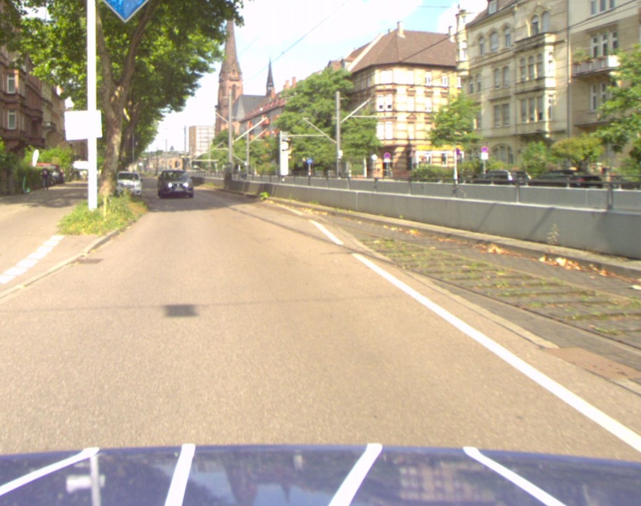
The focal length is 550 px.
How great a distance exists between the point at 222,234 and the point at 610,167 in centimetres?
3666

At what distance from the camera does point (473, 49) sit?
2252 inches

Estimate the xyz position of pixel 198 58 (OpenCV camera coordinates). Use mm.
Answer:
(-8860, -13896, 37363)

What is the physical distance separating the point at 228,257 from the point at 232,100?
1154 inches

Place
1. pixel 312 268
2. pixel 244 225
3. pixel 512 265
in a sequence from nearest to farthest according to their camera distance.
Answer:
pixel 312 268 → pixel 512 265 → pixel 244 225

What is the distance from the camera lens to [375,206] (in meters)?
16.8

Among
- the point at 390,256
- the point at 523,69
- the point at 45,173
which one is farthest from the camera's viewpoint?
the point at 523,69

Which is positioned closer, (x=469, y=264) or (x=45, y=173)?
(x=469, y=264)

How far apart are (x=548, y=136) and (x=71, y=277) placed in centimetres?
4637

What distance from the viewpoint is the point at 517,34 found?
169ft

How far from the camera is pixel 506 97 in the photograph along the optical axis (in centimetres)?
5345

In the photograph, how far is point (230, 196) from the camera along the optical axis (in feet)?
103

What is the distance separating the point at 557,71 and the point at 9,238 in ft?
152

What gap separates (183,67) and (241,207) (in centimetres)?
2139

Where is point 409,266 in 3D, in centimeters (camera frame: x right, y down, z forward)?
(133, 18, 1002)

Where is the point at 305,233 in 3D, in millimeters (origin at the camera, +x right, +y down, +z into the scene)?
(-536, -552, 14596)

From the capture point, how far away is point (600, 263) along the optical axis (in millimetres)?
9656

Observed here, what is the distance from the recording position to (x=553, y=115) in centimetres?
4854

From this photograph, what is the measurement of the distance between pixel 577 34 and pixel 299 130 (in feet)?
121

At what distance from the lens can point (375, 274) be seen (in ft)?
30.3

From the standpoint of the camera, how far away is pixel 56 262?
9.45 metres

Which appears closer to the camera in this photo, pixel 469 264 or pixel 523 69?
pixel 469 264

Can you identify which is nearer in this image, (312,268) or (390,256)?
(312,268)
